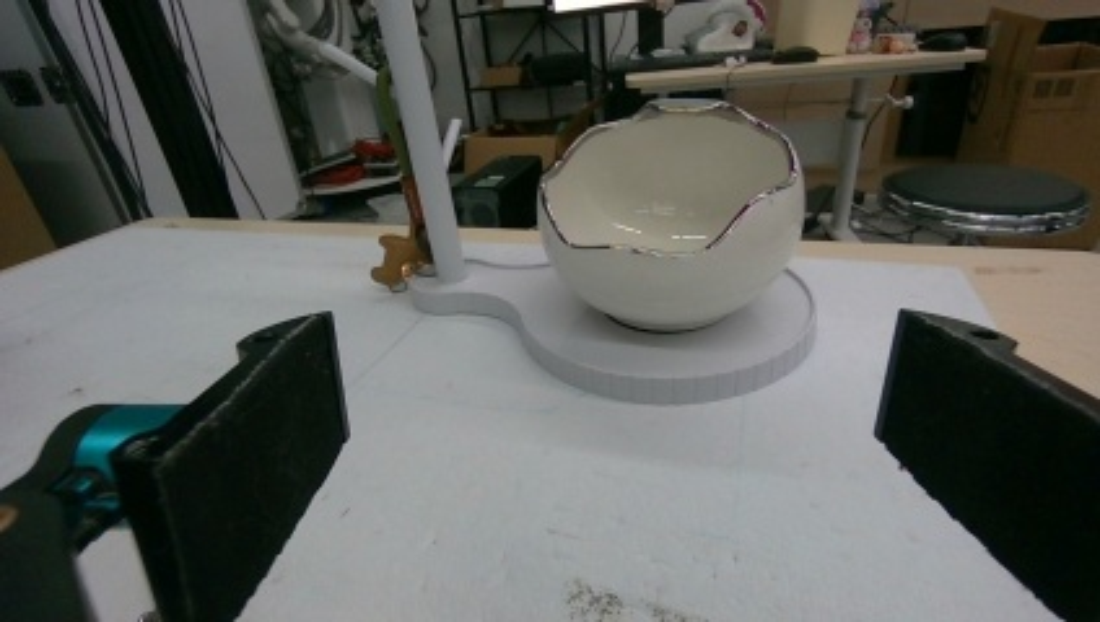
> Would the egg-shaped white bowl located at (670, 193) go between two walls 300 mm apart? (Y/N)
Y.
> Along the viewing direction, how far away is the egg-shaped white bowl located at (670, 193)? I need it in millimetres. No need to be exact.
The camera sees the egg-shaped white bowl located at (670, 193) at a depth of 337 mm.
